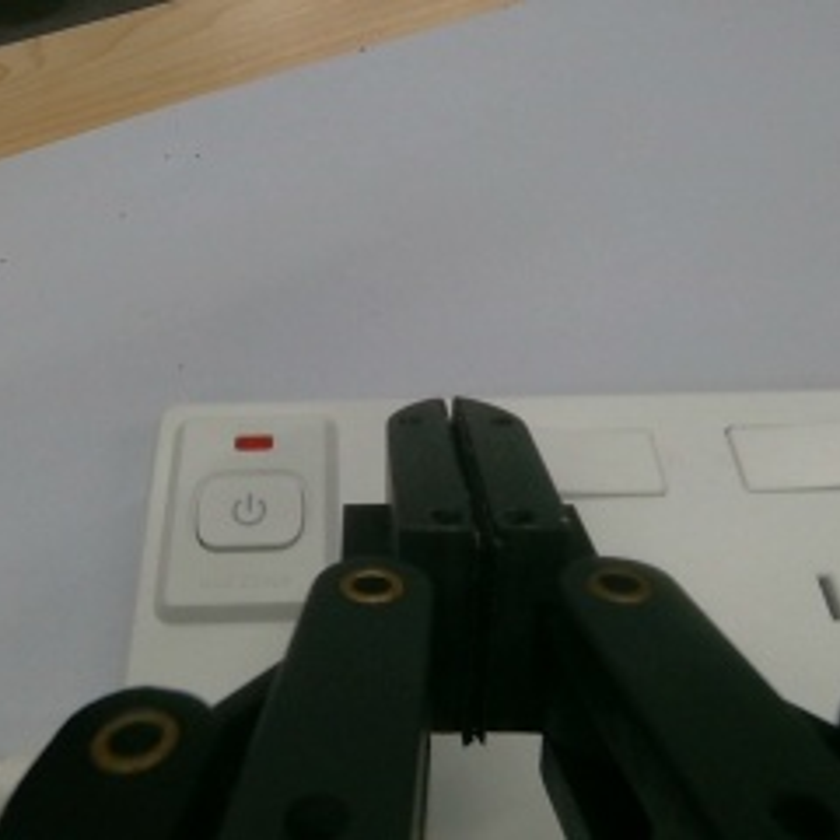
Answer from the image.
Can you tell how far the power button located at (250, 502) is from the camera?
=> 0.129 m or so.
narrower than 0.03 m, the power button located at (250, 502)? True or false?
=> true
